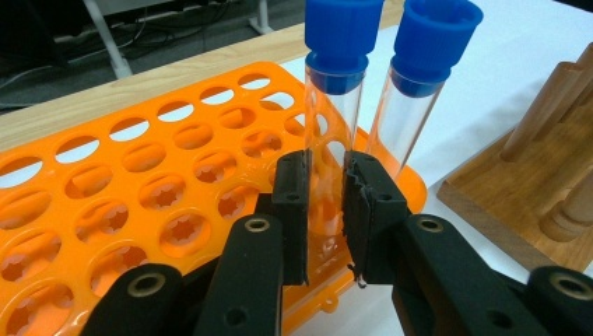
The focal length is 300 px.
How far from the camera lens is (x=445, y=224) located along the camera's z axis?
0.07 meters

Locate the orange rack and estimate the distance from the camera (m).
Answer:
(139, 203), 0.114 m

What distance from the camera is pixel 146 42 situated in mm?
1618

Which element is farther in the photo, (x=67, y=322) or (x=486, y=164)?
(x=486, y=164)

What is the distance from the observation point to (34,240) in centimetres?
10.5

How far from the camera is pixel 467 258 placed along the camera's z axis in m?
0.06

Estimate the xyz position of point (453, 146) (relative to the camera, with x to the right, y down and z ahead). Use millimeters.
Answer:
(105, -15, 203)

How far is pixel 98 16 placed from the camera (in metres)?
1.23

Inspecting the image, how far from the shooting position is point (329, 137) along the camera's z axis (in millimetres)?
69

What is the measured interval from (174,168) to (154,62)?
1.60 m

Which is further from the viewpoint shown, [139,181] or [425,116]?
[139,181]

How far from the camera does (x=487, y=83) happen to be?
0.25 m

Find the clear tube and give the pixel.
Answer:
[334,132]

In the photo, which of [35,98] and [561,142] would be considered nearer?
[561,142]

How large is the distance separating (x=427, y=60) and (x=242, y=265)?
0.06 m

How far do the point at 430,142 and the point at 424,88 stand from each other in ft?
0.47

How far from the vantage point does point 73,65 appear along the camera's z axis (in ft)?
4.86

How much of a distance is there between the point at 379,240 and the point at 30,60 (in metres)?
1.72

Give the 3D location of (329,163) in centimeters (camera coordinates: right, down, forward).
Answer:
(0.8, -0.1, 7.4)
